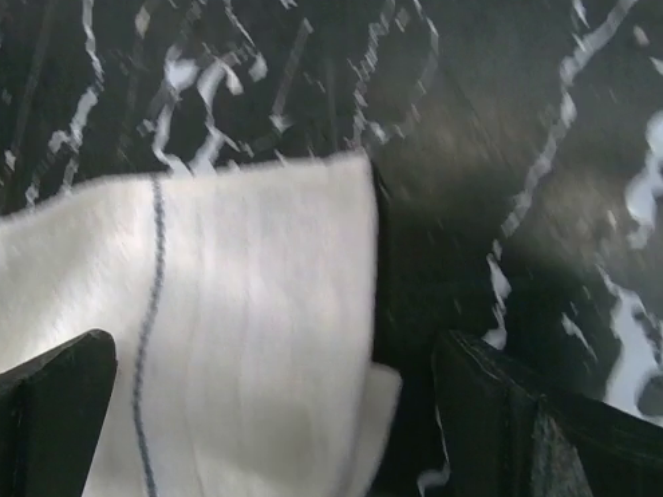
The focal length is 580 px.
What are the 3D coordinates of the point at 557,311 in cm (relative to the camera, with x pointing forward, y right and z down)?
(14.7, 5.7, 1.6)

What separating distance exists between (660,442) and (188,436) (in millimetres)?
127

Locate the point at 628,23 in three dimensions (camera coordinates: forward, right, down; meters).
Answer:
(0.140, 0.069, -0.052)

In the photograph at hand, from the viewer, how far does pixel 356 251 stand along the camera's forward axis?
15.8 centimetres

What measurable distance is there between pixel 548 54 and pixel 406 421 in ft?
0.330

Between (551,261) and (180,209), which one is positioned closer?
(551,261)

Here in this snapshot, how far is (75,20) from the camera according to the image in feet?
0.573

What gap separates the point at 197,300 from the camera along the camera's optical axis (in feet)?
0.543

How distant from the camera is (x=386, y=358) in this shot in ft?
0.521

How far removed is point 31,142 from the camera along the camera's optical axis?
0.182 metres

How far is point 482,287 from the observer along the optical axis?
0.151 meters

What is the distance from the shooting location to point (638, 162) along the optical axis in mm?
141

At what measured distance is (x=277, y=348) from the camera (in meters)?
0.161

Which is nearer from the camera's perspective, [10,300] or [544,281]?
[544,281]

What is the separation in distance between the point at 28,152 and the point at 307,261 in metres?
0.099

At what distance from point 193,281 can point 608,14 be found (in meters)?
0.125

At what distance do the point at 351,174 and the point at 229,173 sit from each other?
3.5cm

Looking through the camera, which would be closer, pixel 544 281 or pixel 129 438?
pixel 544 281

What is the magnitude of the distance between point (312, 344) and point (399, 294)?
28 millimetres

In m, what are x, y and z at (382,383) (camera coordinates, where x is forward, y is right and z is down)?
(0.159, 0.014, 0.037)

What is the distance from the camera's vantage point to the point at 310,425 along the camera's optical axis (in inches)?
6.28
